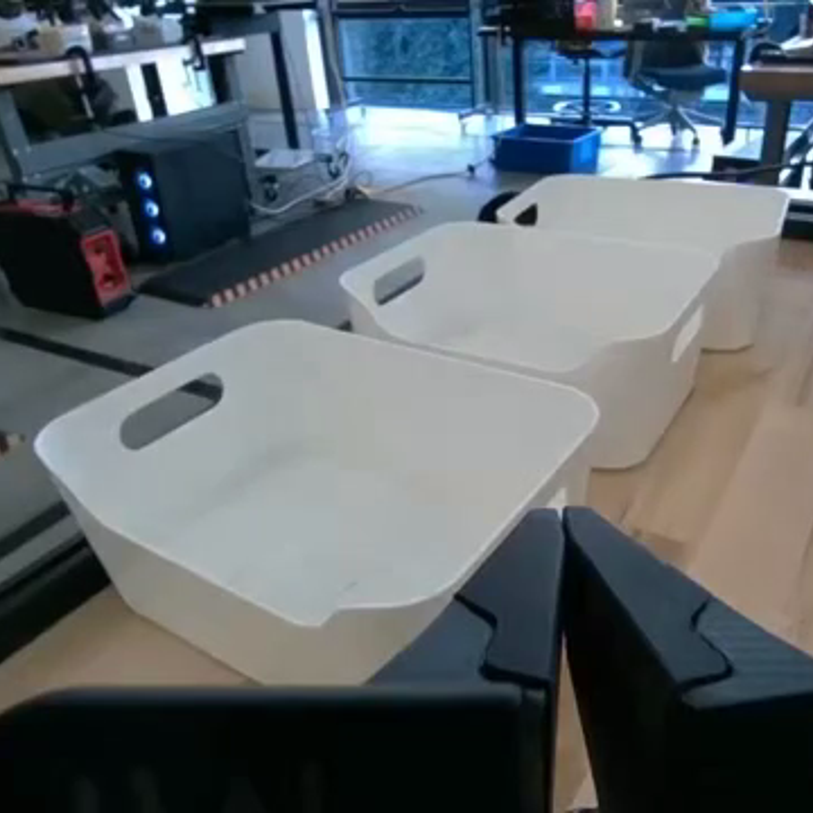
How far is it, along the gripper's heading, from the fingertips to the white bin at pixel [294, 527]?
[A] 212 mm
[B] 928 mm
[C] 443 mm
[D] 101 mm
[A]
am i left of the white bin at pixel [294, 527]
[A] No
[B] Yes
[A]
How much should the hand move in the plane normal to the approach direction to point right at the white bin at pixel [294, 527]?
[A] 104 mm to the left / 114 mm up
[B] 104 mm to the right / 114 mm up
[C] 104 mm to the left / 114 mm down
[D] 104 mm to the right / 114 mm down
[C]
